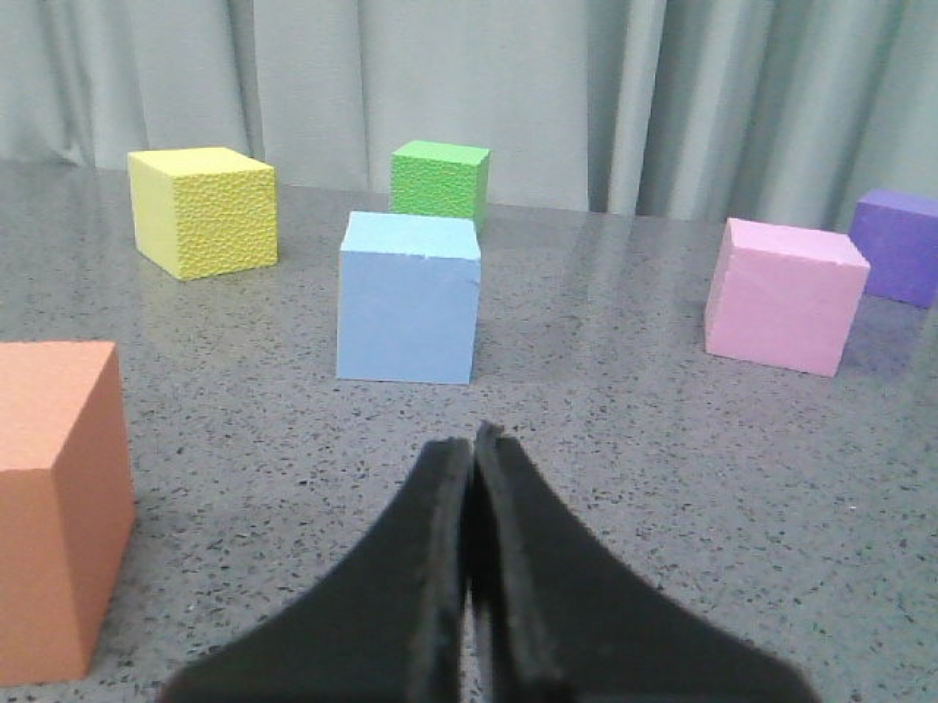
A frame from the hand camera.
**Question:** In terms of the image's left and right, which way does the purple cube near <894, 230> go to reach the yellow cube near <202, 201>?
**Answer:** left

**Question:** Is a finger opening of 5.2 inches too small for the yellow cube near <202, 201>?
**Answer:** no

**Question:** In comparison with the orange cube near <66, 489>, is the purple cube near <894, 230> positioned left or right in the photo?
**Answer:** right

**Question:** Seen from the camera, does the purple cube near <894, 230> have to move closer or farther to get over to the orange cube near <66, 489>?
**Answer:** closer

